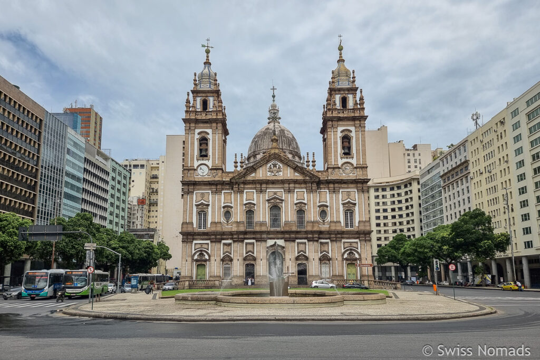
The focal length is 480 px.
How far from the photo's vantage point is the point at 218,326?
18.5 m

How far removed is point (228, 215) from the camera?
6231cm

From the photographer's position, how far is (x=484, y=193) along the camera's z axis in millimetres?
73750

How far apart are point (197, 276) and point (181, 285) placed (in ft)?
22.6

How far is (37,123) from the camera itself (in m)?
70.1

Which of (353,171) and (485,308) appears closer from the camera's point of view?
(485,308)

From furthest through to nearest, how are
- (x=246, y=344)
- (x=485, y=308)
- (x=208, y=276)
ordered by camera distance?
(x=208, y=276) > (x=485, y=308) > (x=246, y=344)

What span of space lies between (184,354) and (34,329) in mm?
8612

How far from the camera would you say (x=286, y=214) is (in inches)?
2425

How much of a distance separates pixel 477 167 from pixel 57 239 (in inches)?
2527

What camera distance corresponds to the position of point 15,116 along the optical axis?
63.8m

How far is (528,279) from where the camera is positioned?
61.0 meters

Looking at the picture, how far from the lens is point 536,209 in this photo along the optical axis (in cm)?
5900

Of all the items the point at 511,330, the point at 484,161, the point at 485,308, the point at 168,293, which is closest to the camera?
the point at 511,330

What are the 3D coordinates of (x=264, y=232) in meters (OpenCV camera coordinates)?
(-0.63, 6.55, 60.47)

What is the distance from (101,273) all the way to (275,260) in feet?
73.5

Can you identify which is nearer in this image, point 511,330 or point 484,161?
point 511,330

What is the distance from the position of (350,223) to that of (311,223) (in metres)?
5.11

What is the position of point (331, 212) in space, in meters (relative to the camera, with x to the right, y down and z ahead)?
(7.92, 4.18, 61.59)

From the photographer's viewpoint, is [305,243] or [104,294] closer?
[104,294]

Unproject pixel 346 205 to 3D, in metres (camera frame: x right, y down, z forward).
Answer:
(9.77, 3.24, 61.78)

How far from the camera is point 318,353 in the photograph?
39.5ft

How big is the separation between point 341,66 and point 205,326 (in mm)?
55385
